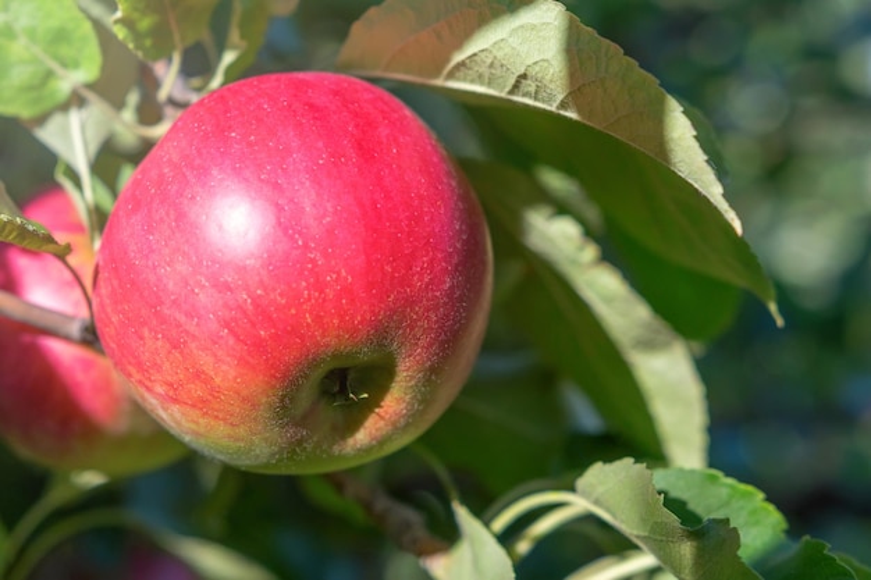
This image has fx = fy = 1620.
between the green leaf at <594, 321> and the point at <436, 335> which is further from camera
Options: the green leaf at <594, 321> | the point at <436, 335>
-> the green leaf at <594, 321>
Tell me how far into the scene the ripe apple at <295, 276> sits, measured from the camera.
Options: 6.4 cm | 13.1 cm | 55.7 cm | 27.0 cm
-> 27.0 cm
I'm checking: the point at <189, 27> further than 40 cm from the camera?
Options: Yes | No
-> No
